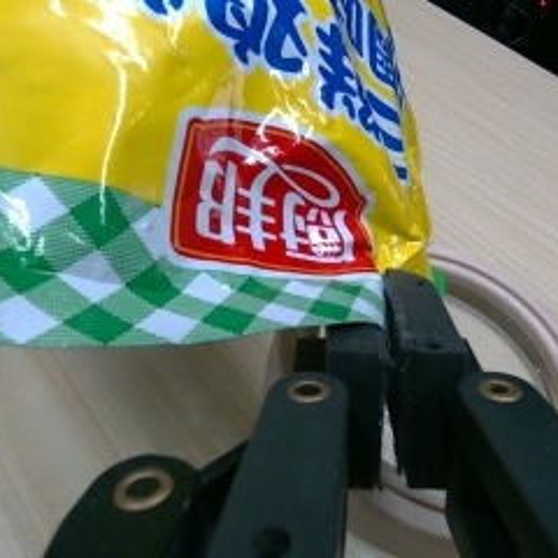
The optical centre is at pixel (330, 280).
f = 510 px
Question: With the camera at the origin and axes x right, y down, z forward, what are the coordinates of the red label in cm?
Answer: [-1.0, -1.3, 8.5]

